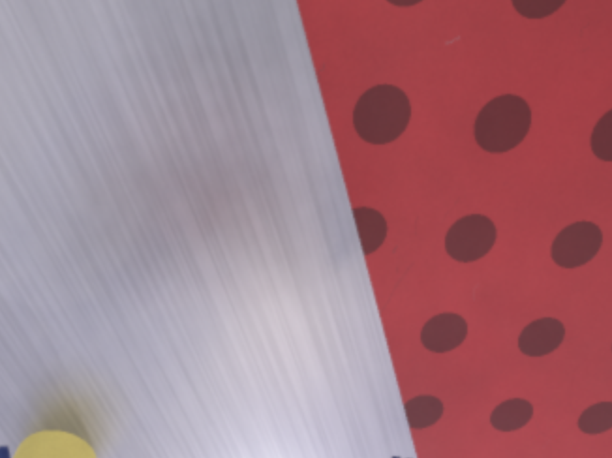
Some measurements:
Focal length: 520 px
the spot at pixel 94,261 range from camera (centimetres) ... 13.1
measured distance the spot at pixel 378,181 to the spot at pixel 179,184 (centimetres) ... 5.0
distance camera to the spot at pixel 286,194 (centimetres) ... 13.2
